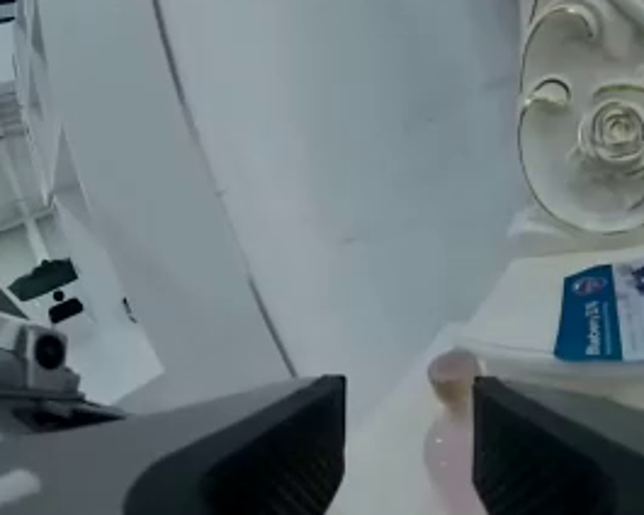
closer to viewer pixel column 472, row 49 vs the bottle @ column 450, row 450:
the bottle @ column 450, row 450
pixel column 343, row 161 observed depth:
19.1 inches
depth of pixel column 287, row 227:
25.6 inches
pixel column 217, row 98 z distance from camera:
25.9 inches
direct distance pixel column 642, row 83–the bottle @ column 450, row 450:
10.7 inches
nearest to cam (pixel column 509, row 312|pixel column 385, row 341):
pixel column 509, row 312
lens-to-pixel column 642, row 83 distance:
6.5 inches
